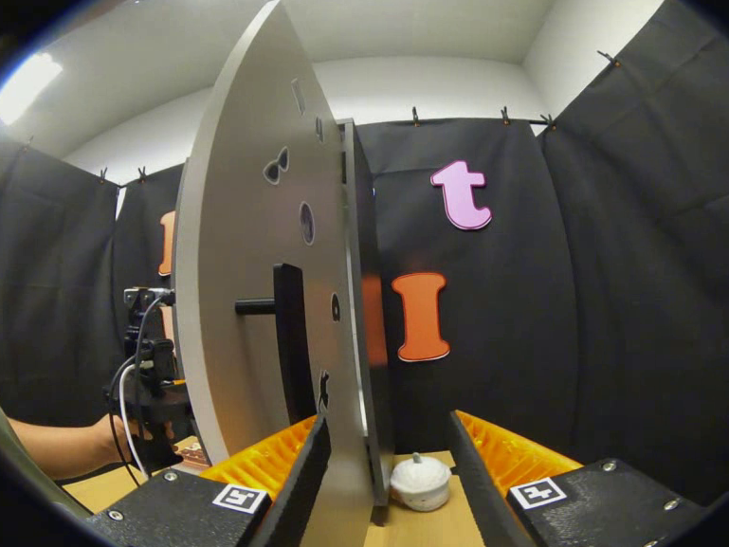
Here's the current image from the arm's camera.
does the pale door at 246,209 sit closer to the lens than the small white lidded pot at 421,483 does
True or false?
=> true
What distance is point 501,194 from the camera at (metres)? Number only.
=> 0.683
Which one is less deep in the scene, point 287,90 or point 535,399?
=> point 287,90
